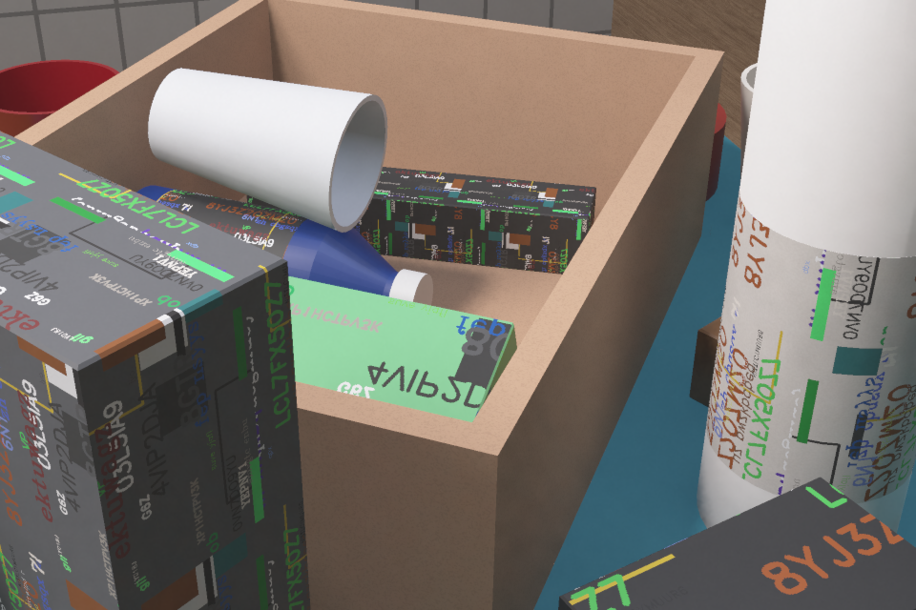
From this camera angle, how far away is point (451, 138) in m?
0.812

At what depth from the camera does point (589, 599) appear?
420 millimetres

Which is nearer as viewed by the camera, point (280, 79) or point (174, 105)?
point (174, 105)

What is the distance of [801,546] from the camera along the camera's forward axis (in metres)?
0.443

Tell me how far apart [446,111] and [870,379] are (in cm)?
38.7

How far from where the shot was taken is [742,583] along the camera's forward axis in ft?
1.401

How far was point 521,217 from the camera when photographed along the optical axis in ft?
2.411

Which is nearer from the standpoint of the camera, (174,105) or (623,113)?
(174,105)

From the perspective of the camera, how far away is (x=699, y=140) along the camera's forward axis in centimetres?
71.2

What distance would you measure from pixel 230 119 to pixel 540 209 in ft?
0.640

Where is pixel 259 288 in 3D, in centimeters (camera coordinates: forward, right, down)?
(29.9, -4.6, -0.4)

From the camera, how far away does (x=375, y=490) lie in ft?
1.455

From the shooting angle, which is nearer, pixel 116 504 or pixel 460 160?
pixel 116 504

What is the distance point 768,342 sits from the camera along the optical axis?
497 mm

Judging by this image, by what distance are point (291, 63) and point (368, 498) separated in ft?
1.468

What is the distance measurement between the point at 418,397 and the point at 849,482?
17.6cm

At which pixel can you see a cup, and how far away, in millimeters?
(274, 141), 620 millimeters

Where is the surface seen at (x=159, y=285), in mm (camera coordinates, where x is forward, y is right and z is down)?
(292, -68, -4)
